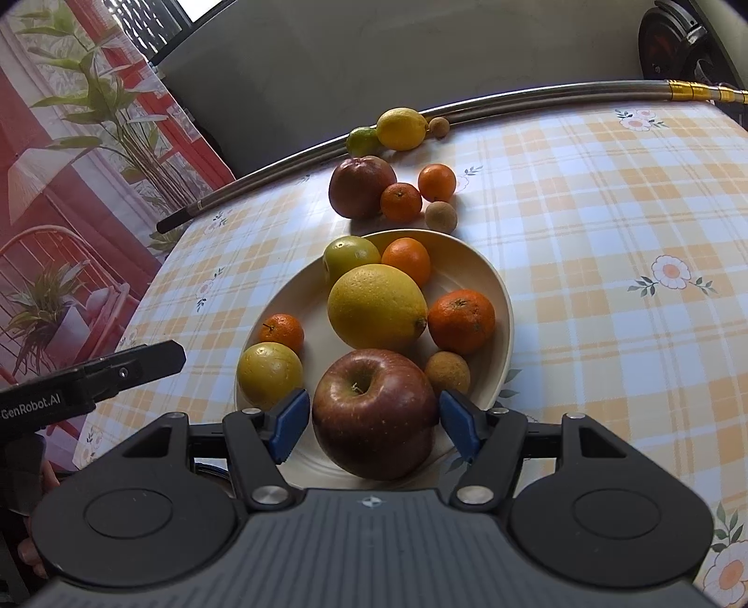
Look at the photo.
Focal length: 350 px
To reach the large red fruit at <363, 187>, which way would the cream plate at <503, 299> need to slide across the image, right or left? left
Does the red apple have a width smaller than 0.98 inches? no
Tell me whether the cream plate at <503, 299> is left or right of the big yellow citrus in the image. right
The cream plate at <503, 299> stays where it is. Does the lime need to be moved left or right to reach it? right
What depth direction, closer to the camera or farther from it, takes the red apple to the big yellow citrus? farther
